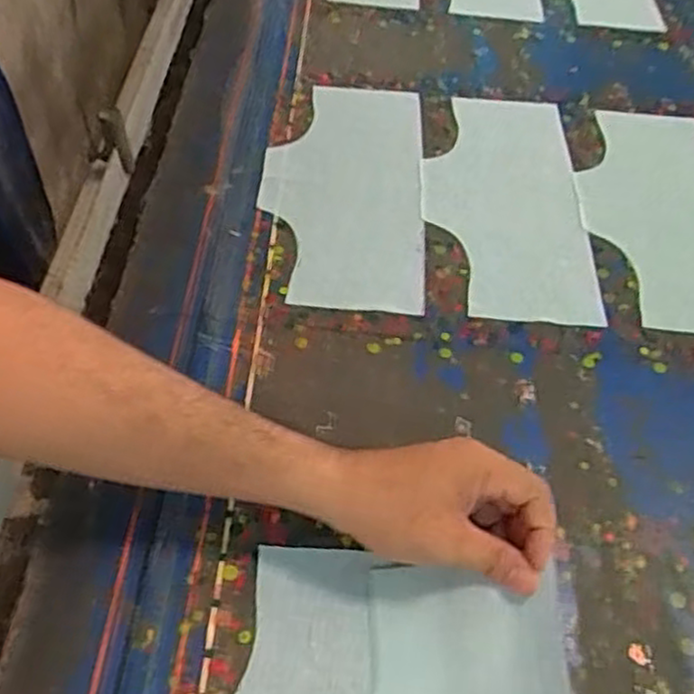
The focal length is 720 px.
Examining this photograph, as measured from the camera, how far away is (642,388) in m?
0.574

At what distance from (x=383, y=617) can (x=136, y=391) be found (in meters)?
0.199

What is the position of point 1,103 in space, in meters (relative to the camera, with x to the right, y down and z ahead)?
(-0.583, -0.410, 1.216)

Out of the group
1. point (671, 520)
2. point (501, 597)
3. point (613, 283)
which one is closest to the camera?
point (501, 597)

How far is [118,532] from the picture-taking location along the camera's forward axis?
46.8cm

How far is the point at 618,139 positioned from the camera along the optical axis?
780mm

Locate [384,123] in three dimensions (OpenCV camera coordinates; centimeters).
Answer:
(3.9, -23.2, 74.8)

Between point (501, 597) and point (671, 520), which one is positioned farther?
point (671, 520)

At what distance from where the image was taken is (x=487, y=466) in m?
0.416

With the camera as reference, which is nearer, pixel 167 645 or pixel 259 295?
pixel 167 645

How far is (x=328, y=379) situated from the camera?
0.551 metres

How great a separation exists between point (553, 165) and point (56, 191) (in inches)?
48.28

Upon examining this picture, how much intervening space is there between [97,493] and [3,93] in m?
0.987

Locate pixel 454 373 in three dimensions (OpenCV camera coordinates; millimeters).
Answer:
(84, 21, 564)

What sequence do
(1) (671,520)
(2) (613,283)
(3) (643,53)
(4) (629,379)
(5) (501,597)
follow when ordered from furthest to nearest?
(3) (643,53) → (2) (613,283) → (4) (629,379) → (1) (671,520) → (5) (501,597)

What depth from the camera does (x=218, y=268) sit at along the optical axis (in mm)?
610

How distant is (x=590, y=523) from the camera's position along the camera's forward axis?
19.49 inches

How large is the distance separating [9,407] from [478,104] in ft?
1.984

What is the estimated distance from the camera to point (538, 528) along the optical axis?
420mm

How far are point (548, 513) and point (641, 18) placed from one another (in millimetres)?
819

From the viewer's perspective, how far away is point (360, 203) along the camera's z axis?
26.37 inches

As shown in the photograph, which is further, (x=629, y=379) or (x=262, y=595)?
(x=629, y=379)

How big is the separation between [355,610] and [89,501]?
19.2 centimetres
